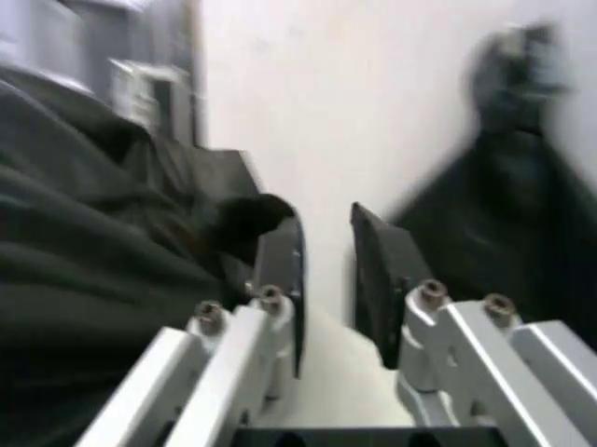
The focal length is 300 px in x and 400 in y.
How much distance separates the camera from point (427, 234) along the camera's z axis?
12.50 inches

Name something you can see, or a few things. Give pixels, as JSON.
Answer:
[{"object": "bag", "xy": [103, 242]}]

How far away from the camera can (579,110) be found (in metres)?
0.237

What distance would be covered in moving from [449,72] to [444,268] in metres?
0.155

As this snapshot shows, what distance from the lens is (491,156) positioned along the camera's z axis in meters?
0.266

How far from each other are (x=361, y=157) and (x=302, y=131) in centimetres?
13.4

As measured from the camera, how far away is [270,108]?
58.8 cm

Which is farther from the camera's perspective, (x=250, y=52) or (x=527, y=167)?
(x=250, y=52)

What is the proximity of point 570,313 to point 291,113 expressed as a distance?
0.428 metres

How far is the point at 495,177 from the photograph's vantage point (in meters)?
0.264

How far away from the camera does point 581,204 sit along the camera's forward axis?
217 millimetres

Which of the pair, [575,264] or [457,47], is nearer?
[575,264]

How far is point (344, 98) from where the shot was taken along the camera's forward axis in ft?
1.430

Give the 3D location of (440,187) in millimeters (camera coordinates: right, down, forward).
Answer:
(150, -29, 309)

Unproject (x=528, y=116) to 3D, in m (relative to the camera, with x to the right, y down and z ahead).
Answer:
(0.186, -0.064, 0.237)

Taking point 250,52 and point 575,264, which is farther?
point 250,52

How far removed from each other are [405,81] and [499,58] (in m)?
0.117

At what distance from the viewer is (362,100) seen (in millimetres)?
411
